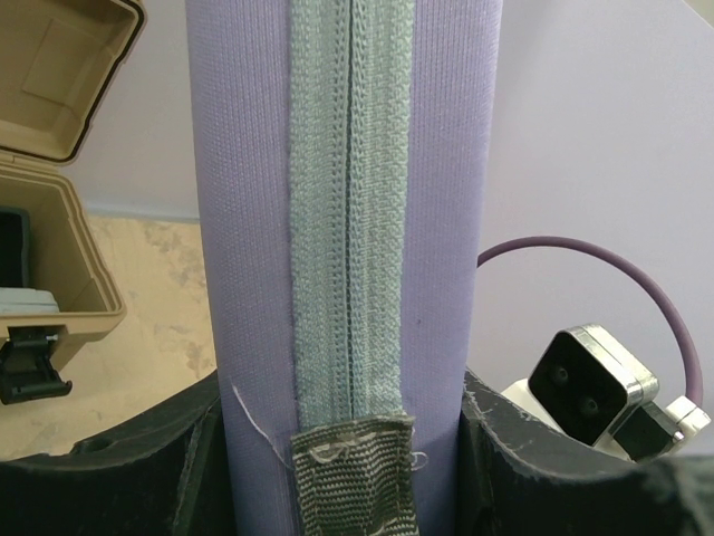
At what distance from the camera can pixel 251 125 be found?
0.212 feet

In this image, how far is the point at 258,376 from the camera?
7.4 centimetres

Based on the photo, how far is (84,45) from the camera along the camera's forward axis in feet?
1.85

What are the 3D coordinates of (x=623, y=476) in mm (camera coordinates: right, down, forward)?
(21, 17, 37)

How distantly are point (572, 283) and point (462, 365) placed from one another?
2.707 ft

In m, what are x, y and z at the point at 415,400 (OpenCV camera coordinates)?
(0.009, 0.021, 0.076)

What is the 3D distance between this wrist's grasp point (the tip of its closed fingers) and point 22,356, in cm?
46.1

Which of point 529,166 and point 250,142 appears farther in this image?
point 529,166

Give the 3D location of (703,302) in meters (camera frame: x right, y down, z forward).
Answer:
(0.567, 0.056, 0.750)

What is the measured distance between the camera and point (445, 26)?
0.06 metres

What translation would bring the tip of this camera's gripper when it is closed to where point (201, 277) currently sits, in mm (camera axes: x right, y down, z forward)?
(-304, -7, 807)

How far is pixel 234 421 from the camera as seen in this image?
7.9 cm

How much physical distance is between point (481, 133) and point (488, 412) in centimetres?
5.1

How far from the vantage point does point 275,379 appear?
0.242 ft

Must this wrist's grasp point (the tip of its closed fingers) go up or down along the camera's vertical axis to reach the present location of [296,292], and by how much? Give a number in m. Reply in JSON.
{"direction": "up", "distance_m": 0.022}

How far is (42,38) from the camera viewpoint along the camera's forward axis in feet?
1.78

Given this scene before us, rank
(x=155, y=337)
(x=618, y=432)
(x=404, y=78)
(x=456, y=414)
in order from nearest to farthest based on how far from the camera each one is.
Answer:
(x=404, y=78) < (x=456, y=414) < (x=618, y=432) < (x=155, y=337)

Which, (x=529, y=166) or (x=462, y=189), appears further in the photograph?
(x=529, y=166)

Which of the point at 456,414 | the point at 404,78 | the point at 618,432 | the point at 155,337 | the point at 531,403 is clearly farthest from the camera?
the point at 155,337

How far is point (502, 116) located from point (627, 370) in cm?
78.1

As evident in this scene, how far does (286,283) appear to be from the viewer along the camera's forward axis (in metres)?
0.07

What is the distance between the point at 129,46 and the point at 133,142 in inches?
11.03

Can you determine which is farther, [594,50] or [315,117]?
[594,50]

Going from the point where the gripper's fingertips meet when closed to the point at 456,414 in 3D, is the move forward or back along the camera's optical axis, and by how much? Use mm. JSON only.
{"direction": "back", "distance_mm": 61}

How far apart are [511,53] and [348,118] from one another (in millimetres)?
933

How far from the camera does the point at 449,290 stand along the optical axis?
0.07 m

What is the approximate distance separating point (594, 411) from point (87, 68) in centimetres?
64.1
